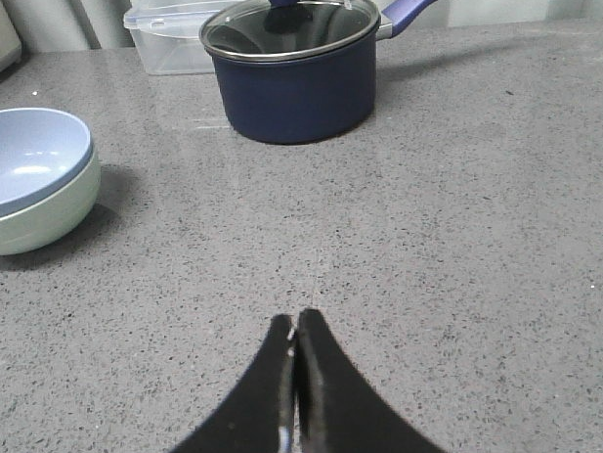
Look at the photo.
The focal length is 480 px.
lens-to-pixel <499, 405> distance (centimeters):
25.2
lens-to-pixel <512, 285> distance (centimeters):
30.8
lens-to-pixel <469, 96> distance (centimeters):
49.1
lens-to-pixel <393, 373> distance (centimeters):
27.1
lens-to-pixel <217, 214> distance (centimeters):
39.3
